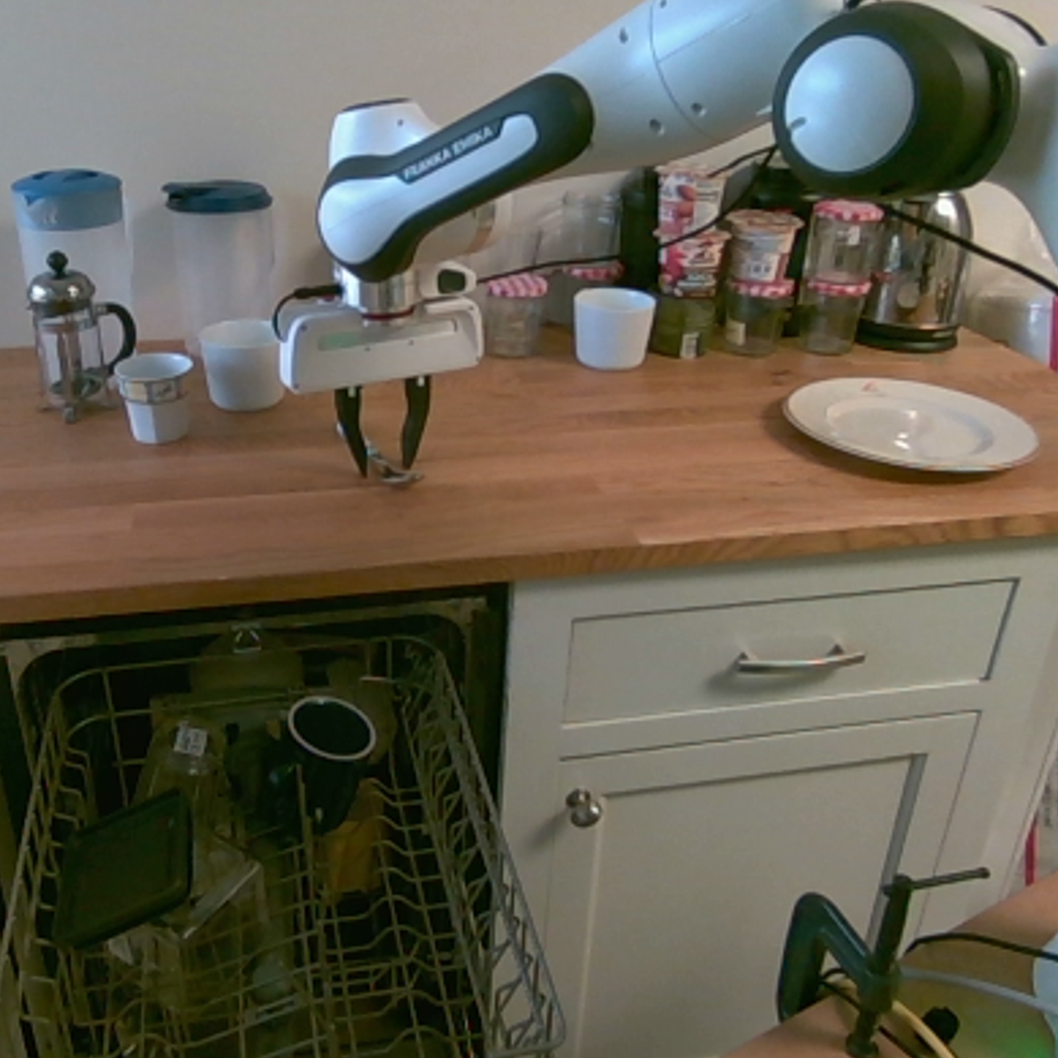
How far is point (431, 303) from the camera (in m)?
1.018
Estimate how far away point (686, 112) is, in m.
0.702
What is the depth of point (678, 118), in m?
0.712
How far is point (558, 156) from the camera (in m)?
0.737
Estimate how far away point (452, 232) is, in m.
0.877
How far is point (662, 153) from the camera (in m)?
0.743
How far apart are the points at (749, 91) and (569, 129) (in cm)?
11.4
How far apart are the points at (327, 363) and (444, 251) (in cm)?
18.0
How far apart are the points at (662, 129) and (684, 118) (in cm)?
1.6
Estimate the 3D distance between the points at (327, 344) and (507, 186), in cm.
29.4
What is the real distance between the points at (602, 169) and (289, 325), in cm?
34.3
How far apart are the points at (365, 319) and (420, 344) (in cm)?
6.5
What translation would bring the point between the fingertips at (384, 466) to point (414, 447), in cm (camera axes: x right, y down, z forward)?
3.0, -1.9, -0.9
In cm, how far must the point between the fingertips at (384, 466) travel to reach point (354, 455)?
4.3
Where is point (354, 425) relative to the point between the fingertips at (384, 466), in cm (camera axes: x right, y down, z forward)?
-2.9, -4.0, -4.1
